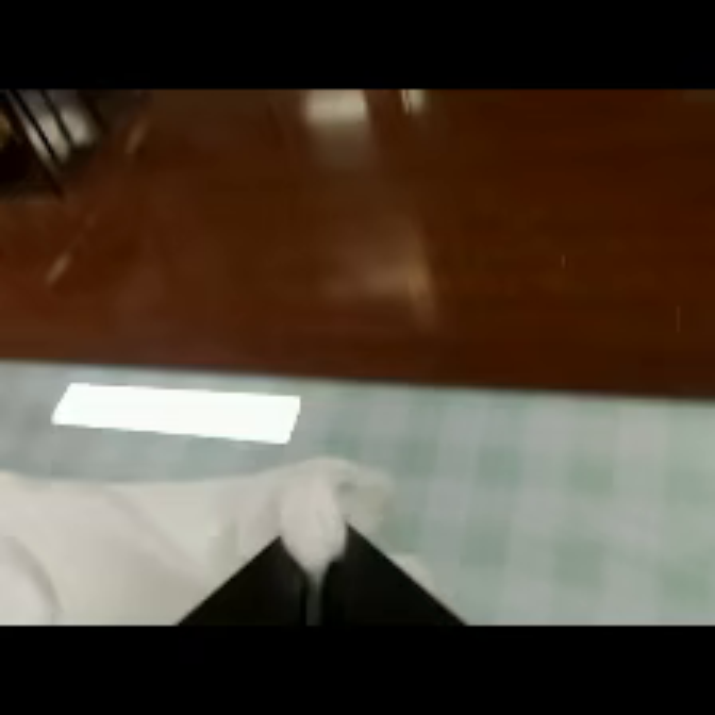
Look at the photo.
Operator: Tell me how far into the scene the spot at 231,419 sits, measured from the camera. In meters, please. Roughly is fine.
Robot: ~0.79 meters
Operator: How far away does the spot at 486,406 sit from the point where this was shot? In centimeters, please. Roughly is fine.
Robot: ~71 centimeters
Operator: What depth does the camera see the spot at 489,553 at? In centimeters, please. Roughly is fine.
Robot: ~62 centimeters
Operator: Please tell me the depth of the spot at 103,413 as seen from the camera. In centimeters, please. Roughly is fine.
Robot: ~85 centimeters
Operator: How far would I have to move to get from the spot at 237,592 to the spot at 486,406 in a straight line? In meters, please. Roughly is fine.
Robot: ~0.59 meters
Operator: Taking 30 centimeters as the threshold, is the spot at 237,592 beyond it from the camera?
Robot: no
